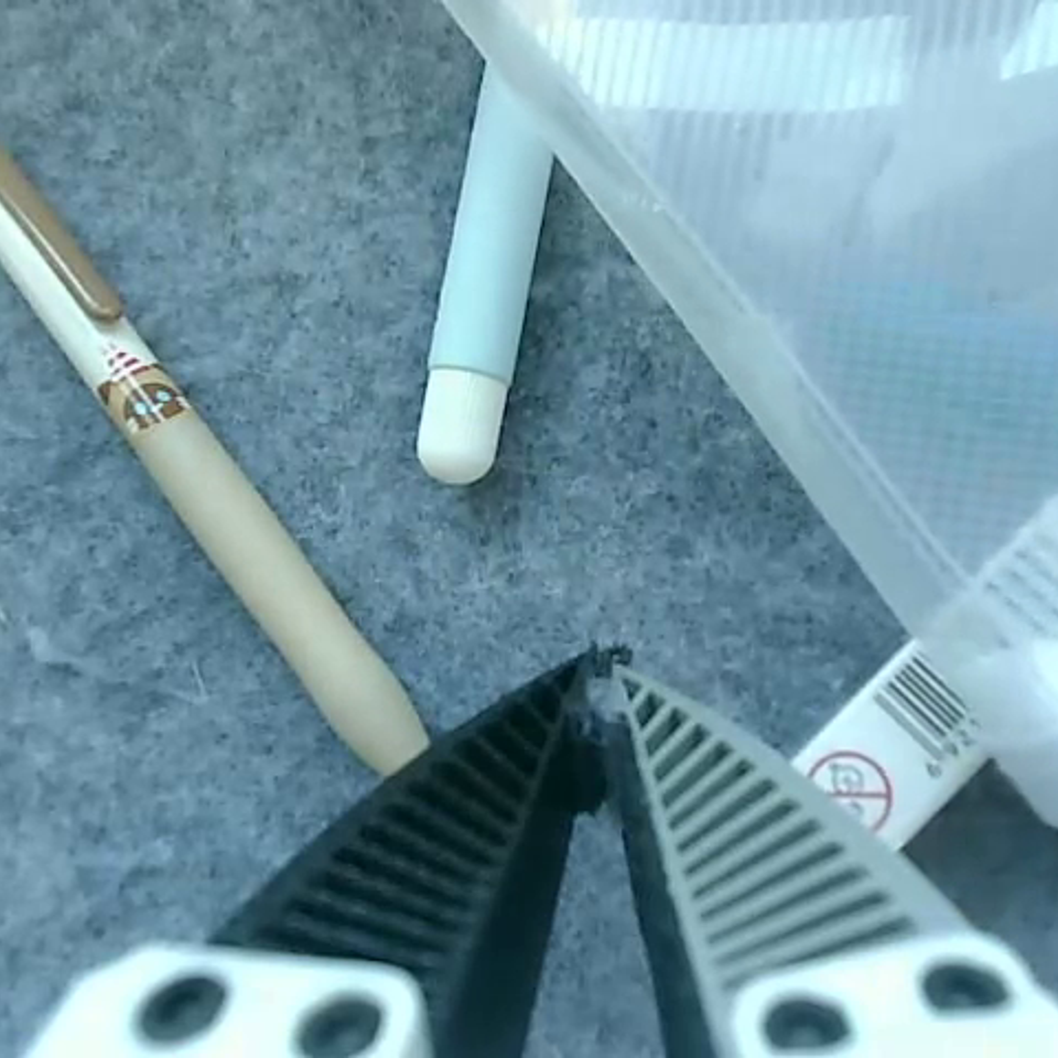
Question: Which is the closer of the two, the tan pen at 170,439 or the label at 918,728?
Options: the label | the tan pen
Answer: the label

